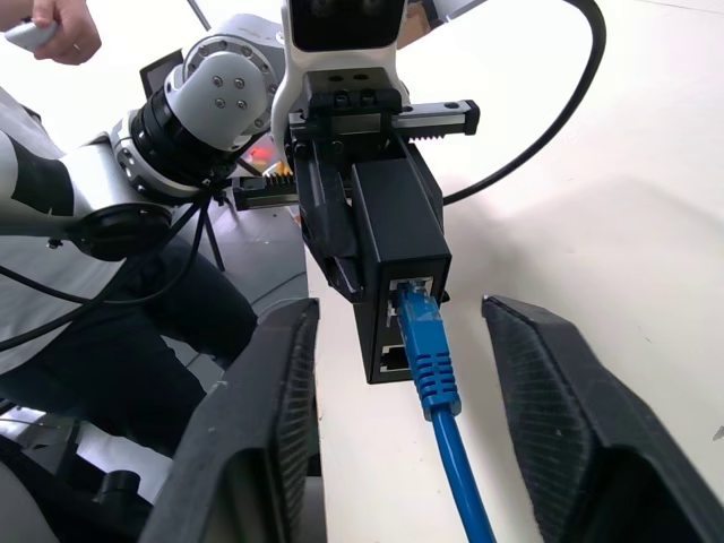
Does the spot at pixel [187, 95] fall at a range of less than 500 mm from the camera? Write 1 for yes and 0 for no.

1

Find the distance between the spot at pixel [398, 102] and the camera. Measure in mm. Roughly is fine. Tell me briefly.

The camera is 159 mm from the spot at pixel [398, 102].

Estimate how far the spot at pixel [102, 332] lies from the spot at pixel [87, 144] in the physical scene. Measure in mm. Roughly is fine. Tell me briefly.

That's roughly 350 mm.

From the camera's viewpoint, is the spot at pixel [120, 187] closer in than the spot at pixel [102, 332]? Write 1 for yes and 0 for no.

1

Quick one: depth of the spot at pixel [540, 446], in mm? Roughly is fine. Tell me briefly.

I'd estimate 71 mm.

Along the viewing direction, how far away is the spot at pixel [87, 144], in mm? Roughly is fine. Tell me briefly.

Somewhere near 300 mm.

